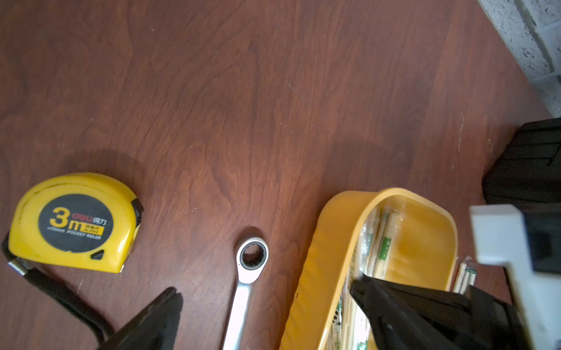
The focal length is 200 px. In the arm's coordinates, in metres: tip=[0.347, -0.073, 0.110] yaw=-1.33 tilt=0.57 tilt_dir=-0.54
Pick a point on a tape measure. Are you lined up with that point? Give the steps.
Tape measure: at (79, 215)
Spot straight below the gripper: (235, 227)
Offset right in the image: about -0.098 m
Offset up in the image: about 0.027 m
Image right, in the arm's axes = (cos(yaw), sin(yaw)) = (cos(-1.33), sin(-1.33)) = (0.238, -0.971)
Image up, in the arm's axes = (-sin(yaw), cos(yaw)) = (0.971, 0.238)
Move = offset right * image right + offset up * image up = -0.098 * (0.238, -0.971) + 0.027 * (0.971, 0.238) = (0.003, 0.102) m
Goal = tip + move = (0.347, -0.073) + (0.003, 0.102) = (0.350, 0.029) m
Length of the move = sqrt(0.003^2 + 0.102^2) = 0.102 m
Lined up (within 0.02 m)? 0.102 >= 0.02, so no
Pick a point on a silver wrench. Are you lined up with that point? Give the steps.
Silver wrench: at (250, 264)
Spot straight below the gripper: (235, 227)
Offset right in the image: about 0.012 m
Offset up in the image: about -0.034 m
Image right, in the arm's axes = (cos(yaw), sin(yaw)) = (cos(-1.33), sin(-1.33)) = (0.238, -0.971)
Image up, in the arm's axes = (-sin(yaw), cos(yaw)) = (0.971, 0.238)
Move = offset right * image right + offset up * image up = 0.012 * (0.238, -0.971) + (-0.034) * (0.971, 0.238) = (-0.030, -0.020) m
Goal = tip + move = (0.347, -0.073) + (-0.030, -0.020) = (0.317, -0.093) m
Length of the move = sqrt((-0.030)^2 + (-0.020)^2) = 0.036 m
Lined up (within 0.02 m)? 0.036 >= 0.02, so no
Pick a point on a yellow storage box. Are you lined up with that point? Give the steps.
Yellow storage box: at (421, 265)
Spot straight below the gripper: (235, 227)
Offset right in the image: about 0.229 m
Offset up in the image: about -0.068 m
Image right, in the arm's axes = (cos(yaw), sin(yaw)) = (cos(-1.33), sin(-1.33)) = (0.238, -0.971)
Image up, in the arm's axes = (-sin(yaw), cos(yaw)) = (0.971, 0.238)
Move = offset right * image right + offset up * image up = 0.229 * (0.238, -0.971) + (-0.068) * (0.971, 0.238) = (-0.012, -0.239) m
Goal = tip + move = (0.347, -0.073) + (-0.012, -0.239) = (0.335, -0.312) m
Length of the move = sqrt((-0.012)^2 + (-0.239)^2) = 0.239 m
Lined up (within 0.02 m)? 0.239 >= 0.02, so no
